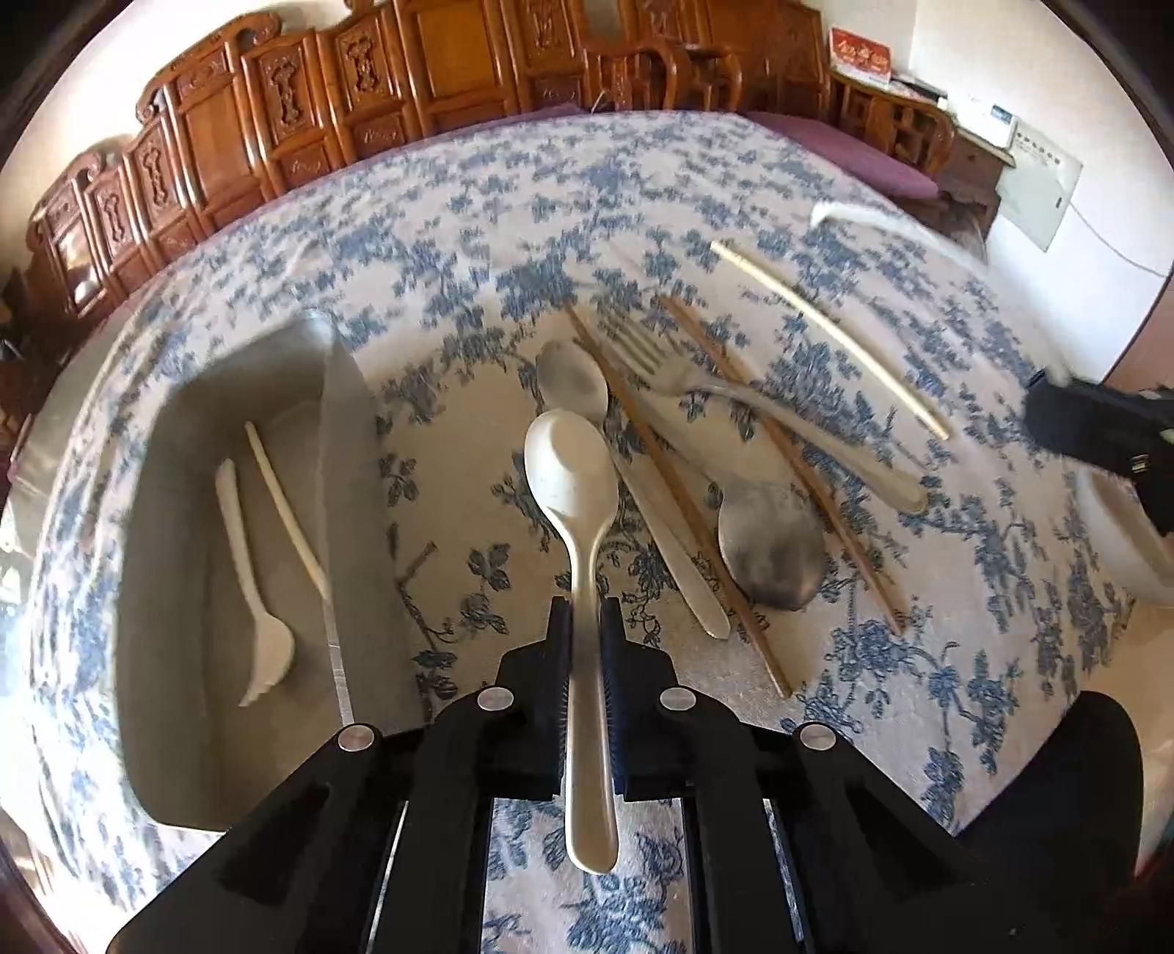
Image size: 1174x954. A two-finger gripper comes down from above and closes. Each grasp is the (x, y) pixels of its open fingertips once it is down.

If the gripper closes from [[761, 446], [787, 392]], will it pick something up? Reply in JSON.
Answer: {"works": true}

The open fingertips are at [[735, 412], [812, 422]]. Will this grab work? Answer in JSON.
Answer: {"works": false, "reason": "slips"}

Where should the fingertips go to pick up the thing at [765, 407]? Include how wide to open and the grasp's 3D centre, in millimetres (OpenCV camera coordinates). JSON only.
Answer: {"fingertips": [[762, 438], [784, 397]], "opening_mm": 30, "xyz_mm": [85, -37, 189]}

